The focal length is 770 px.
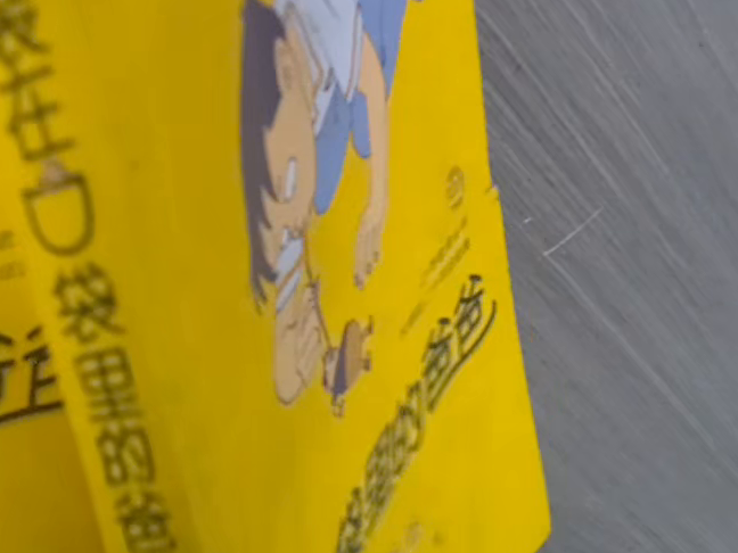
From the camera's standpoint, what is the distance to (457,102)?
19.2cm

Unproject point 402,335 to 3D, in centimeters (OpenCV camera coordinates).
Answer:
(0.5, 1.2, 17.3)

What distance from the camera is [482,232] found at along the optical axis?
20.7cm

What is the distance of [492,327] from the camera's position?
215mm

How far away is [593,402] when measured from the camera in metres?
0.257

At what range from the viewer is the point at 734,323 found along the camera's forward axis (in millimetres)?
309

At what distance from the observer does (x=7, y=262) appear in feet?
0.383

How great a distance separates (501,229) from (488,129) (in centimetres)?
2.6

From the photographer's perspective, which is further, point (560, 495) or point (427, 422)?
point (560, 495)

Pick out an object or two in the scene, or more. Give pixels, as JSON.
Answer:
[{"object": "upright yellow book", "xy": [57, 203]}]

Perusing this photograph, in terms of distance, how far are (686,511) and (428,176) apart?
0.184m

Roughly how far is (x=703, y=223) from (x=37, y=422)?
23.8 centimetres

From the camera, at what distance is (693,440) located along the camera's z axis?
0.300 m

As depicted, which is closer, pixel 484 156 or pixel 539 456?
pixel 484 156

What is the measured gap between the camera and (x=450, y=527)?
7.96 inches

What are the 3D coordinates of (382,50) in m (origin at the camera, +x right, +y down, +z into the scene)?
(0.001, -0.044, 0.160)

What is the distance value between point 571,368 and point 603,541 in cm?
6.0
